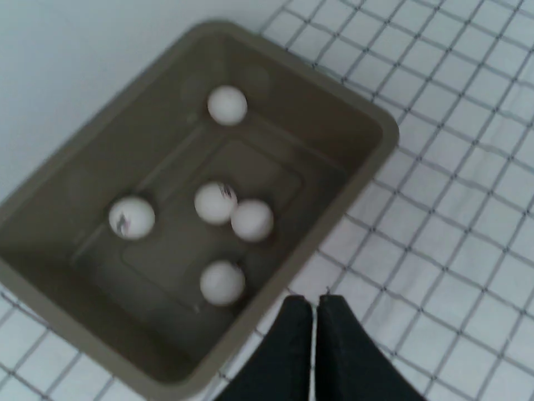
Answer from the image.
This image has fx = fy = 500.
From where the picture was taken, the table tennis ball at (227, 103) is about nineteen inches away.
